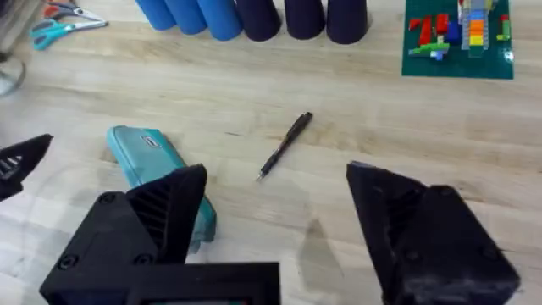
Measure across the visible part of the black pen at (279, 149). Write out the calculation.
True size ≈ 14.1 cm
Endpoints: (256, 179), (310, 112)
Apparent size = √((310 - 256)² + (179 - 112)²) = 86 px
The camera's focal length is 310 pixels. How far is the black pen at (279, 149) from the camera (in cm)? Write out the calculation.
Distance = focal length × true size / apparent size = 310 × 14.1 / 86 = 50.8 cm
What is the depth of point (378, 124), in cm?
49.3
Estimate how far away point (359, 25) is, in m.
0.527
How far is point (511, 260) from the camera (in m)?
0.393
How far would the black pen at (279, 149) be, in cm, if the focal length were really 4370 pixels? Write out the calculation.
Distance = focal length × true size / apparent size = 4370 × 14.1 / 86 = 716.5 cm
